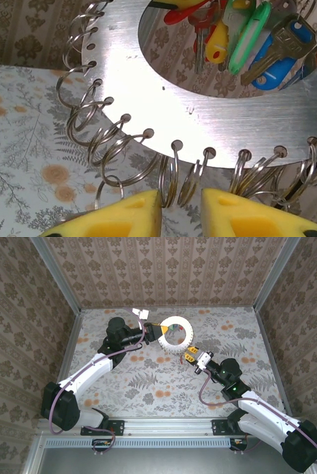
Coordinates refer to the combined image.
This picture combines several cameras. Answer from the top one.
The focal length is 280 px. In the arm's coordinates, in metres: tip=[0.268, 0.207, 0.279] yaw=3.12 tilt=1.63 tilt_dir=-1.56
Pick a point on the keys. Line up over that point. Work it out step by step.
Keys: pixel (282, 55)
Going straight down, the gripper lands at: (181, 201)
Gap right in the image: about 0.041 m
Gap up in the image: about 0.082 m
Image right, in the arm's axes = (cos(yaw), sin(yaw)) = (cos(3.12), sin(3.12)) = (-1.000, 0.022)
Image up, in the arm's axes = (-sin(yaw), cos(yaw)) = (-0.022, -1.000)
Move = gap right * image right + gap up * image up = 0.041 * (-1.000, 0.022) + 0.082 * (-0.022, -1.000) = (-0.043, -0.081) m
Goal = tip + move = (0.268, 0.207) + (-0.043, -0.081) = (0.225, 0.126) m
Length of the move = sqrt((-0.043)^2 + (-0.081)^2) = 0.092 m
Lined up already (within 0.02 m)? 0.092 >= 0.02, so no
